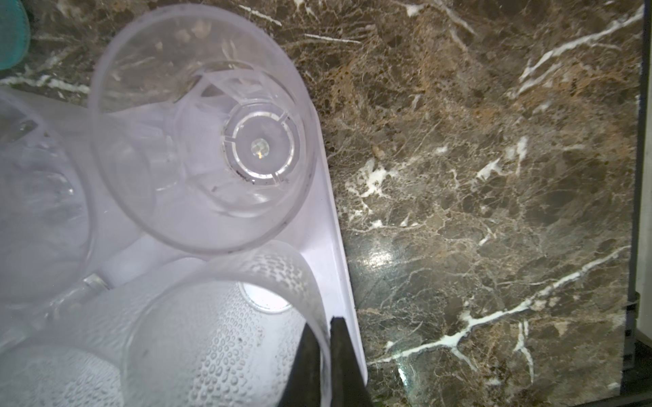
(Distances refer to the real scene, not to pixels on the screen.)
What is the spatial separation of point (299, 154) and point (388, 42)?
0.10m

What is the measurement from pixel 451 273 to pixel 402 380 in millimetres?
113

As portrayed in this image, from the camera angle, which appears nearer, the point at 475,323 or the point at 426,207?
the point at 426,207

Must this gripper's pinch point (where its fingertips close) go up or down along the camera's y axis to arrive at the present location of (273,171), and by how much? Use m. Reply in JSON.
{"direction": "up", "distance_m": 0.072}

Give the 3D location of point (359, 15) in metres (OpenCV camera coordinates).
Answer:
(0.023, -0.121, 0.158)

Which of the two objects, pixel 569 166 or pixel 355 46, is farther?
pixel 569 166

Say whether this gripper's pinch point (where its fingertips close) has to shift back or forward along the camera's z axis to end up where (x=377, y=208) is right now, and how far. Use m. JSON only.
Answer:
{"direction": "forward", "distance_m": 0.092}

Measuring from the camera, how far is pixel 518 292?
0.672ft

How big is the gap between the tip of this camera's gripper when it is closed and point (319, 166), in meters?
0.11

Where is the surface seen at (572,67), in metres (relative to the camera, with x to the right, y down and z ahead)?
(0.181, -0.092, 0.167)

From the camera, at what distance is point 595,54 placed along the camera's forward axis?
16.6 cm

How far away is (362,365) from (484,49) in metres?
0.26

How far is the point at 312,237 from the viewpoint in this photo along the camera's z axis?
187 mm

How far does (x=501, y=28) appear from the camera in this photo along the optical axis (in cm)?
16.1

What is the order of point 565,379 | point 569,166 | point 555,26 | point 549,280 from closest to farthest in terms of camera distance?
point 555,26 < point 569,166 < point 549,280 < point 565,379

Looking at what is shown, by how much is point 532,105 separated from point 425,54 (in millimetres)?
91

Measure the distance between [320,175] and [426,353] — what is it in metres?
0.19

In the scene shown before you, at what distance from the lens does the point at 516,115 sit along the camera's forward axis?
0.17m

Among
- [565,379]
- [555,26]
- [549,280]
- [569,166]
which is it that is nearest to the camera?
[555,26]

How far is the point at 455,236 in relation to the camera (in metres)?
0.19

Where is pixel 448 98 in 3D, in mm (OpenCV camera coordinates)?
(91, -72, 170)

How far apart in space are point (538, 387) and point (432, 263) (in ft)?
0.58

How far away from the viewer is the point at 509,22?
16.0 centimetres

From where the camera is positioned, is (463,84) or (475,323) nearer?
(463,84)

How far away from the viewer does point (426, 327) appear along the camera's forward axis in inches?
8.29

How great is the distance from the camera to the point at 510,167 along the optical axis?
0.18m

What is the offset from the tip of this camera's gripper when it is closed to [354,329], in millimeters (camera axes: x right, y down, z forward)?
(26, 56, 108)
